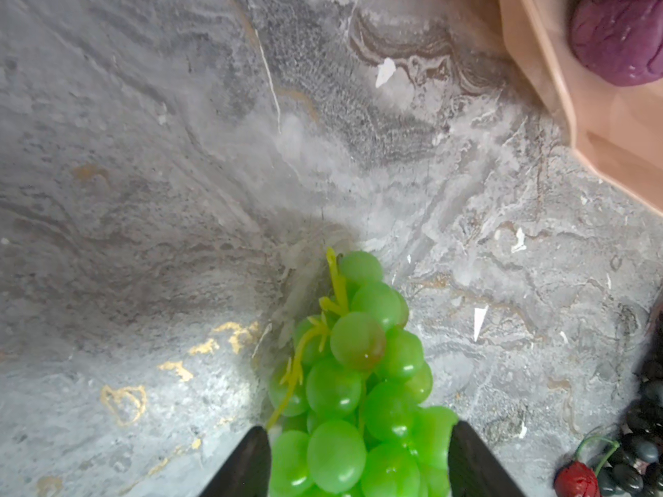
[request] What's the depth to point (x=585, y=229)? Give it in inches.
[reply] Roughly 8.3 inches.
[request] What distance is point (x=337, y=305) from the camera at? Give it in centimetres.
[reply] Point (x=337, y=305) sits about 12.1 centimetres away.
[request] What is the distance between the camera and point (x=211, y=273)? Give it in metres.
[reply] It's roughly 0.132 metres from the lens.
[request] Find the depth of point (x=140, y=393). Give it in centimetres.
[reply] Estimated at 13.0 centimetres.
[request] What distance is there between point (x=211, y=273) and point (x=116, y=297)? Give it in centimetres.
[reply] Just about 3.0 centimetres.
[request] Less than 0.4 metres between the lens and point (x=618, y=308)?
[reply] yes
